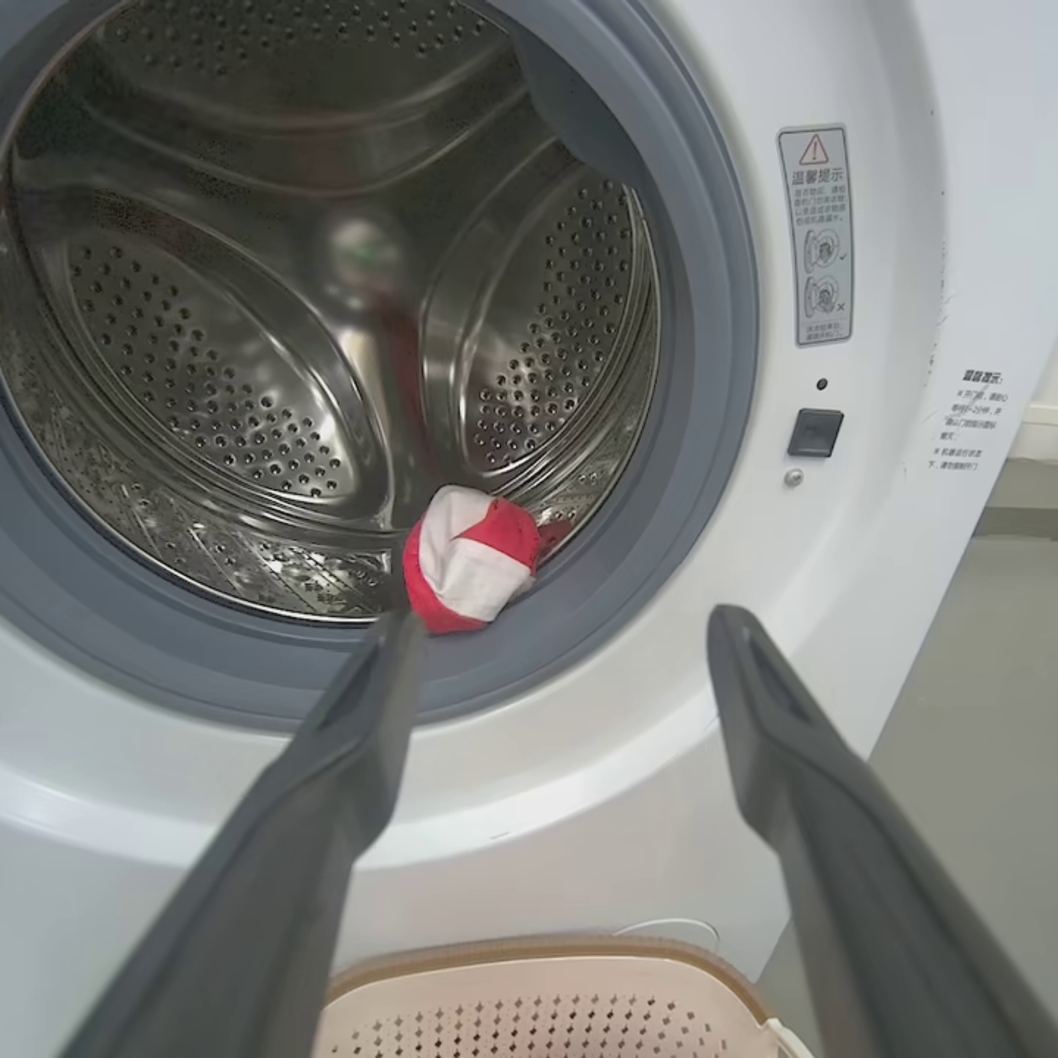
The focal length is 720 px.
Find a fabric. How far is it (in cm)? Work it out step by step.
Position in the image: (475, 541)
Edges: (446, 632), (491, 497)
Apparent size = sqrt((491 - 446)**2 + (632 - 497)**2) = 142 px
Actual size ~ 7.9 cm
Depth = focal length * actual size / apparent size = 720 * 7.9 / 142 = 40.1 cm
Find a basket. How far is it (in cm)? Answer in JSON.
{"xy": [553, 997], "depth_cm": 43.7}
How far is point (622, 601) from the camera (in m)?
0.349
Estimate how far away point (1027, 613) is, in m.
1.284
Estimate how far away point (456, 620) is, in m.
0.386
